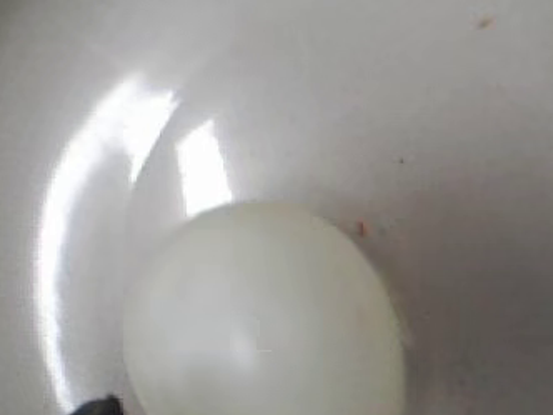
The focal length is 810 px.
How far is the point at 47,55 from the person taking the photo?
19.3 centimetres

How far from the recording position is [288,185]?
0.19 m

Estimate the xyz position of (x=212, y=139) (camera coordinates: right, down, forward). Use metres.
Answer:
(-0.014, -0.015, 0.187)

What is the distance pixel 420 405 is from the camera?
7.10 inches

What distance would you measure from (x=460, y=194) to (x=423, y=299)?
25 millimetres

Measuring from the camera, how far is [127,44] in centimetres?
19.3

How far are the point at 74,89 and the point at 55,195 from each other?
0.03 metres

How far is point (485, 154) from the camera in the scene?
0.18 meters

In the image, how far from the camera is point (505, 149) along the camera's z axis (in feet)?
0.60

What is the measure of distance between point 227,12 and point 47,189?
5.7cm

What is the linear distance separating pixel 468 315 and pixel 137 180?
8.1cm

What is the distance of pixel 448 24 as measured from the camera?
0.18 m

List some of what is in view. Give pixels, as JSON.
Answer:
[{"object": "pale cream egg", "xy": [265, 355]}]

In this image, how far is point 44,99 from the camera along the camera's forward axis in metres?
0.19

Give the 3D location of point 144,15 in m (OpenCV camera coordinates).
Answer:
(-0.029, -0.043, 0.189)
